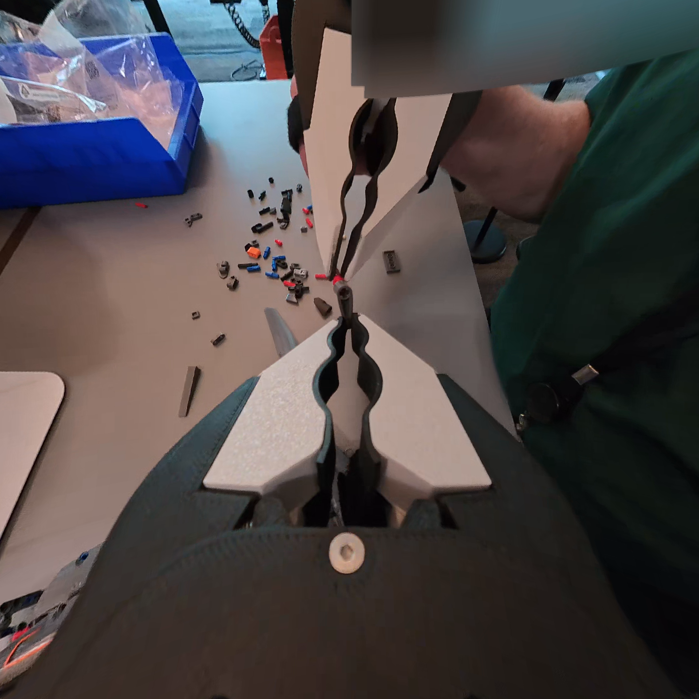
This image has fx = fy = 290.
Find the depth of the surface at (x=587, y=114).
25.7 centimeters
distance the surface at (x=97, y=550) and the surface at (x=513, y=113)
45.1 centimeters
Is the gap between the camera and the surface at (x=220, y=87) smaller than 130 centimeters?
Yes
